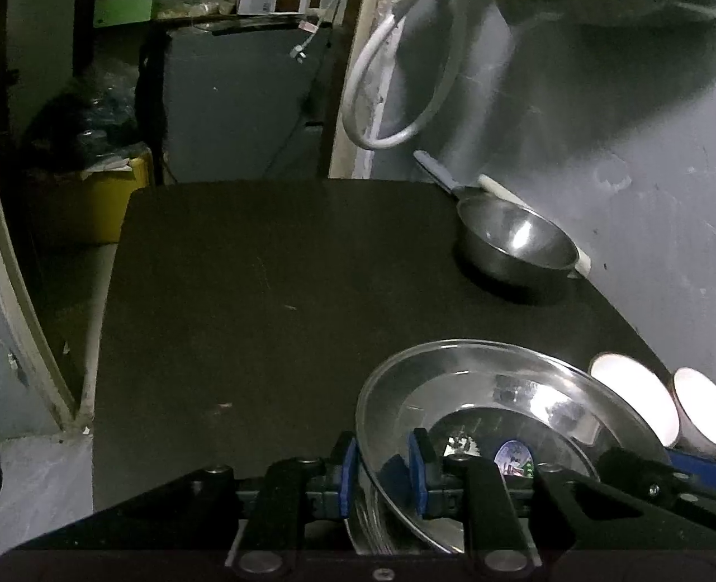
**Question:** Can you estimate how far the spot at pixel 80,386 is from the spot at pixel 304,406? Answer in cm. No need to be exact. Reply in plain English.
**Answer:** The distance separating the spot at pixel 304,406 and the spot at pixel 80,386 is roughly 111 cm.

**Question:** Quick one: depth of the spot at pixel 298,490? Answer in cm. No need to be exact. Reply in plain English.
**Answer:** Looking through the camera, the spot at pixel 298,490 is about 8 cm away.

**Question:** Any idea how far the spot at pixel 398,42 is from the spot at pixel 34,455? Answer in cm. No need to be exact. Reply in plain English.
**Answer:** The actual distance between the spot at pixel 398,42 and the spot at pixel 34,455 is close to 132 cm.

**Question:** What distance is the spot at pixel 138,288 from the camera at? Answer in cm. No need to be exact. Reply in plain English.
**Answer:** From where the picture was taken, the spot at pixel 138,288 is about 30 cm away.

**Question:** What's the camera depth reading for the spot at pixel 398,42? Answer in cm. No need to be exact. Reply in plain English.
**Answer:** The distance between the lens and the spot at pixel 398,42 is 64 cm.

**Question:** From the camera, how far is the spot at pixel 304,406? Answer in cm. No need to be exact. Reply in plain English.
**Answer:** The estimated depth of the spot at pixel 304,406 from the camera is 24 cm.

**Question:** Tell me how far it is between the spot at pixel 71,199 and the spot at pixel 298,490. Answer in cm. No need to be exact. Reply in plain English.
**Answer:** Straight-line distance, the spot at pixel 71,199 to the spot at pixel 298,490: 174 cm.

